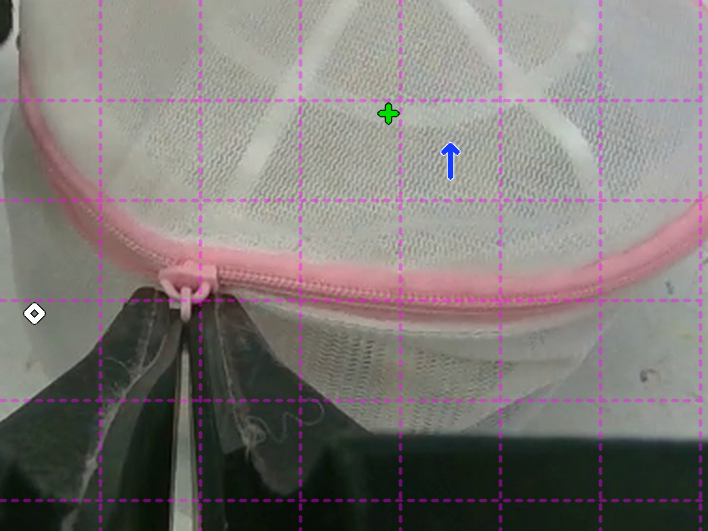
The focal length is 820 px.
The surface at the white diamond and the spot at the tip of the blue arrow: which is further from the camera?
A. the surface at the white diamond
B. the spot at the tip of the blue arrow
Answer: A
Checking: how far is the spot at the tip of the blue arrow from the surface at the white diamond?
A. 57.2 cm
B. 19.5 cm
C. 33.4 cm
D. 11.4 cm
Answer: B
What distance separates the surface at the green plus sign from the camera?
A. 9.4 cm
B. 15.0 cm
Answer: B
